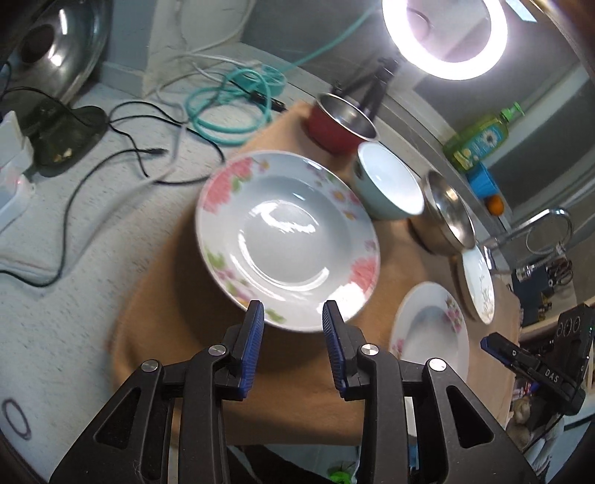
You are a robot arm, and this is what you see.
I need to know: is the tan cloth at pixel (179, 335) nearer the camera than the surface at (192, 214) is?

Yes.

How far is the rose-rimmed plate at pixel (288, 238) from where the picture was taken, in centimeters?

About 22.5 cm.

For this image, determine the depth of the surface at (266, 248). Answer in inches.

About 8.2 in.

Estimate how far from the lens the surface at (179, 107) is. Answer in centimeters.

About 27.7 cm.

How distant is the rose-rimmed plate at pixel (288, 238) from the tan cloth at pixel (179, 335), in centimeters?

About 13.5 cm.

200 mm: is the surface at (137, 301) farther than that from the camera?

No.

